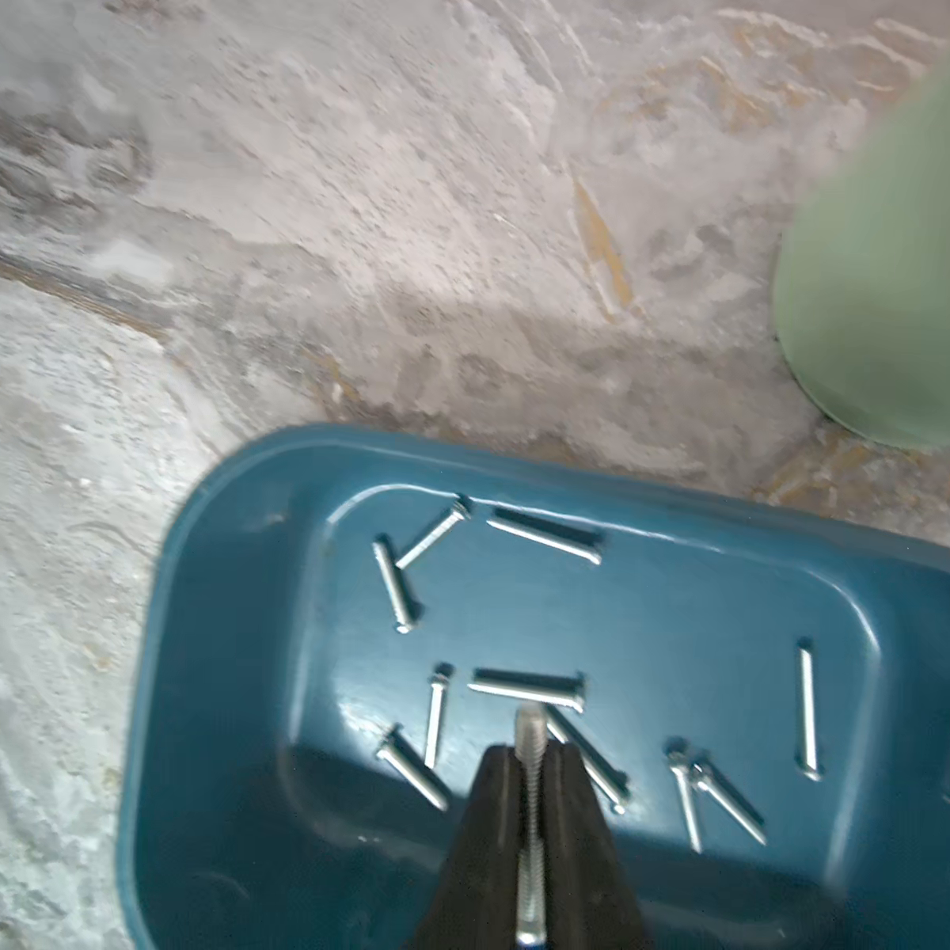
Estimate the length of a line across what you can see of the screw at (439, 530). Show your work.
Physical span ≈ 3.4 cm
Edge pixels: (401, 569), (465, 505)
Apparent span = √((465 − 401)² + (569 − 505)²) = 91 px
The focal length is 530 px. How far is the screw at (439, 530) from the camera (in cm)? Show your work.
Distance = focal length × physical span / apparent span = 530 × 3.4 / 91 = 19.8 cm
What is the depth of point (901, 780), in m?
0.18
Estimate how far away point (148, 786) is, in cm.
14.9
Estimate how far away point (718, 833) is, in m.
0.20
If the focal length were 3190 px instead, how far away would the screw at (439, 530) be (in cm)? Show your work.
Distance = focal length × physical span / apparent span = 3190 × 3.4 / 91 = 119.2 cm
